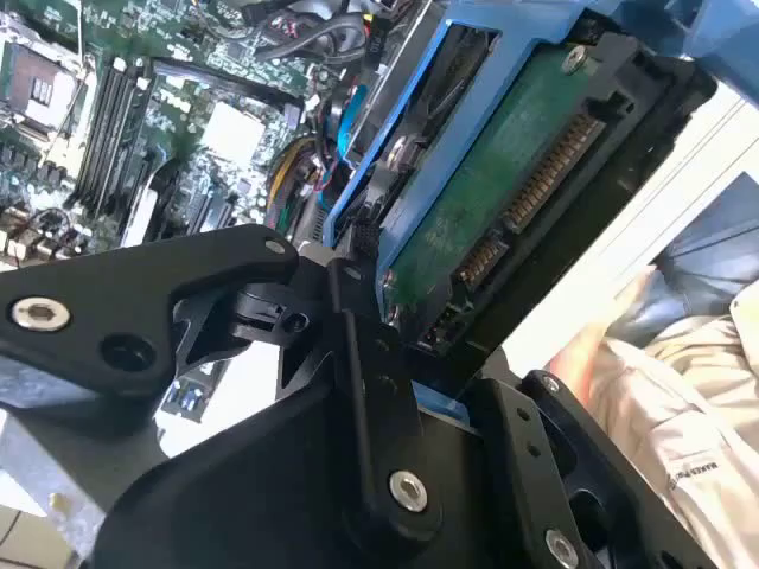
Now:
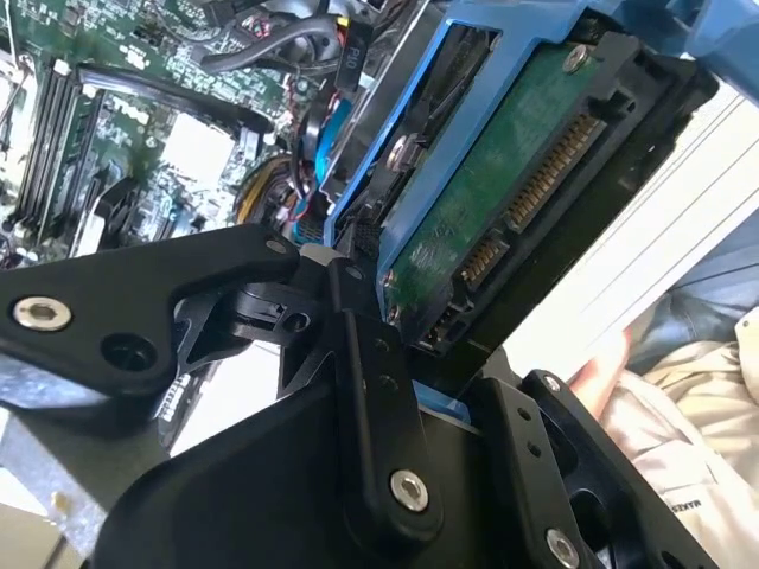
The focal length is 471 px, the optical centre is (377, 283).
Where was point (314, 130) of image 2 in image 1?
[338, 111]
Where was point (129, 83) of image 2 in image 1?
[190, 71]
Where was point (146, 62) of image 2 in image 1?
[189, 58]
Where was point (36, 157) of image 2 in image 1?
[93, 143]
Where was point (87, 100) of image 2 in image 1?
[140, 92]
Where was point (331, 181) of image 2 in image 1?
[352, 154]
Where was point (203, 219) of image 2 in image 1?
[236, 196]
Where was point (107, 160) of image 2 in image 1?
[154, 144]
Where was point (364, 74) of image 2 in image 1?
[381, 61]
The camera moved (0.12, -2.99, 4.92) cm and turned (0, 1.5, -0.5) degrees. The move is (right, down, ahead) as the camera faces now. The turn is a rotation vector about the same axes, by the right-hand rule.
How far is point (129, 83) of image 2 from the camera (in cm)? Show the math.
Match in image 1: (190, 71)
Lens distortion: small
With the camera's turn undone = (190, 71) rotated by (0, -1.5, 0.5) degrees = (177, 67)
Parallax in x = 177 - 129 = 48 px
Pixels from centre = 177 - 377 = -200 px
Depth = (focal length * move right - pixels from centre * move ahead) / parallax = (471 * 0.12 - (-200) * 4.92) / 48 = (56.52 - (-984)) / 48 = 1040.52 / 48 = 21.7 cm
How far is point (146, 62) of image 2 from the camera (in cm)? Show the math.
Match in image 1: (189, 58)
Lens distortion: small
With the camera's turn undone = (189, 58) rotated by (0, -1.5, 0.5) degrees = (177, 54)
Parallax in x = 177 - 146 = 31 px
Pixels from centre = 177 - 377 = -200 px
Depth = (focal length * move right - pixels from centre * move ahead) / parallax = (471 * 0.12 - (-200) * 4.92) / 31 = (56.52 - (-984)) / 31 = 1040.52 / 31 = 33.6 cm
